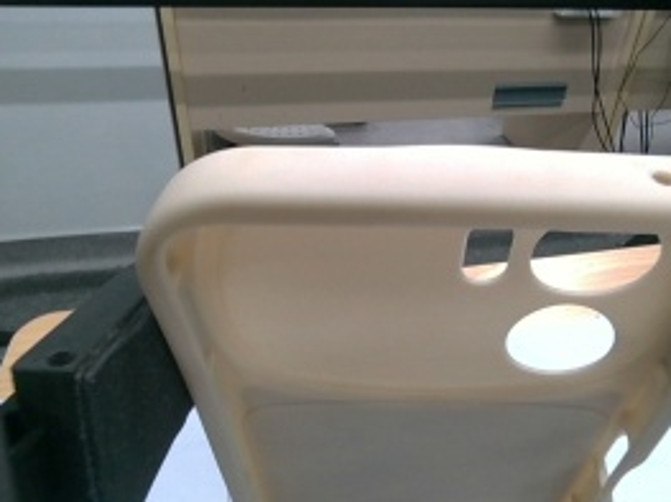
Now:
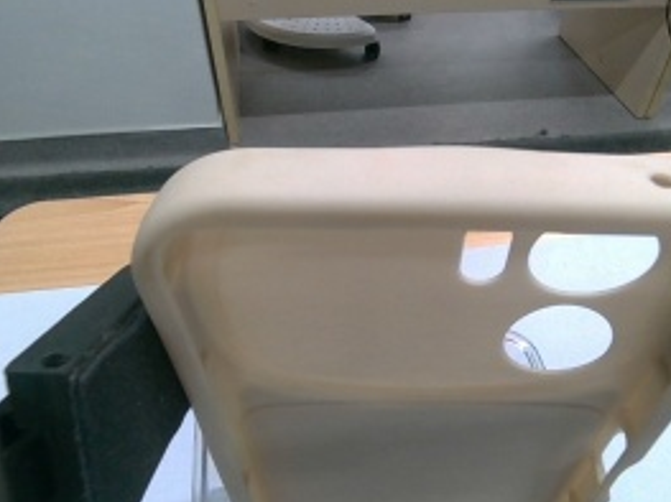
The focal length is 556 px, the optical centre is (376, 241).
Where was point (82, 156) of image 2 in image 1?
[51, 258]
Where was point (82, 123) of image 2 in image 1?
[54, 226]
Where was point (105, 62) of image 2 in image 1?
[81, 169]
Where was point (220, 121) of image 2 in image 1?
hidden
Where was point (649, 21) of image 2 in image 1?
[579, 124]
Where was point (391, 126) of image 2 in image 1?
hidden
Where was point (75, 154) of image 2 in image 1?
[44, 255]
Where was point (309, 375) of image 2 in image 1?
moved
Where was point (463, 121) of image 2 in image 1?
hidden
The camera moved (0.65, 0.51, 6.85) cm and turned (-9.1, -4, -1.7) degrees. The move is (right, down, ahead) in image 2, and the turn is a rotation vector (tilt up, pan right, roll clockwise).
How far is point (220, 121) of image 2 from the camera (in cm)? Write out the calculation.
Same point in image 1: hidden, so can't triangulate
Depth by eye ≈ 137.4 cm
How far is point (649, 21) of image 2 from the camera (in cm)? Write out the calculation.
Same point in image 1: (579, 124)
Lens distortion: small
Corrected for the turn = (579, 124) rotated by (9.1, 4, 1.7) degrees = (640, 30)
Disparity in x = 640 - 649 = -9 px, too small to triangulate
Depth by eye ≈ 151.4 cm
